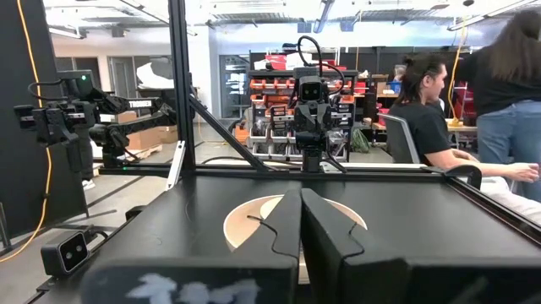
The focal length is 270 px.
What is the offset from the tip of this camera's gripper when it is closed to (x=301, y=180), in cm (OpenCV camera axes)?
(7.2, 5.6, 63.1)

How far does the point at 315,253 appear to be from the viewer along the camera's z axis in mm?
79

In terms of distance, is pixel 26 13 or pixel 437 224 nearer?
pixel 437 224

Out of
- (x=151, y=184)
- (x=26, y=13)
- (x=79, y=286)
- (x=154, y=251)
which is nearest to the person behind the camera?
(x=79, y=286)

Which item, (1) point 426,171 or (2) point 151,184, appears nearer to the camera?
(1) point 426,171

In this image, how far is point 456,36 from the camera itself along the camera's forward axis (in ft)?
13.92

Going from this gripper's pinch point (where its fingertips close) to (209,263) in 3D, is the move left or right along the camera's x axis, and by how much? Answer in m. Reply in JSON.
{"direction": "left", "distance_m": 0.018}

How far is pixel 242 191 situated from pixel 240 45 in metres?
4.50

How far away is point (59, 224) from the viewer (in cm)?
196.8

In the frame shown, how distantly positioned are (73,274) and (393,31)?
4931 millimetres

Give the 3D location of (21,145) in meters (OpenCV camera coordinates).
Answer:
(-1.613, -0.046, 1.749)

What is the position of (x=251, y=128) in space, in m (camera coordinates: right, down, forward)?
(-0.164, -0.204, 2.316)

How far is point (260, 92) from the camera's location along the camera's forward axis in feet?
7.46

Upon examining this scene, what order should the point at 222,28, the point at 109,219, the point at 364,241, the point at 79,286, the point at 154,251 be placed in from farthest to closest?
the point at 222,28 → the point at 109,219 → the point at 154,251 → the point at 79,286 → the point at 364,241

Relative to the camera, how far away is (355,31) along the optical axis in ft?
14.16

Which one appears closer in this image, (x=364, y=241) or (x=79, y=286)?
(x=364, y=241)

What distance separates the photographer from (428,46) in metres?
4.22

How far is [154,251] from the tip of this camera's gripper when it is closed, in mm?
393

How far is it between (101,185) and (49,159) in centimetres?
100.7

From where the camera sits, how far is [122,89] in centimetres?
477.6

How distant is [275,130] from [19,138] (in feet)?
5.71

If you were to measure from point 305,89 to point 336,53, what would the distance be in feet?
12.58

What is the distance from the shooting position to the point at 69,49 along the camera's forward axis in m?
4.58

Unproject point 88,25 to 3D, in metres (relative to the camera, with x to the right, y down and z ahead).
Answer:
(-3.059, -2.131, 4.530)

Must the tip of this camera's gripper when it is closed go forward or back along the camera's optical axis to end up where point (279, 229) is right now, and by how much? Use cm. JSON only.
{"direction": "back", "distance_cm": 3.9}

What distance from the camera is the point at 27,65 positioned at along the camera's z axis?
174.5 cm
